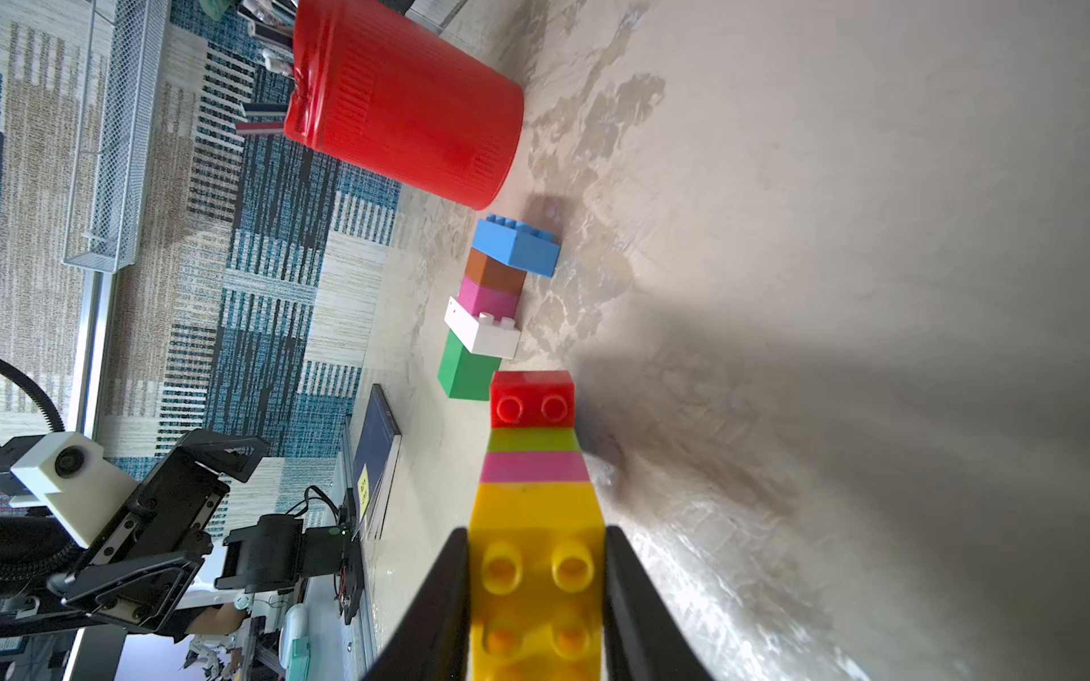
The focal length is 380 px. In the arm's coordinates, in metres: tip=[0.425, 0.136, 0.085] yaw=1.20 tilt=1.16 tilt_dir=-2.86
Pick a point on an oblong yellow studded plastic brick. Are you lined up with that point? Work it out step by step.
Oblong yellow studded plastic brick: at (536, 565)
Going straight down, the gripper lands at: (706, 537)
Gap right in the image ≈ 0.010 m (measured parallel to the ground, though from here the point appears left of the landing spot)
Gap up in the image ≈ 0.001 m
Image right, in the arm's axes = (cos(yaw), sin(yaw)) = (cos(1.20), sin(1.20)) = (0.362, 0.932)
Image up, in the arm's axes = (-sin(yaw), cos(yaw)) = (-0.932, 0.362)
Move = gap right · image right + gap up · image up = 0.010 · (0.362, 0.932) + 0.001 · (-0.932, 0.362) = (0.003, 0.010) m
Target = tip + move = (0.425, 0.136) + (0.003, 0.010) = (0.428, 0.146) m
Distance to move = √(0.003² + 0.010²) = 0.010 m
Lined up (within 0.02 m)? 0.010 < 0.02, so yes
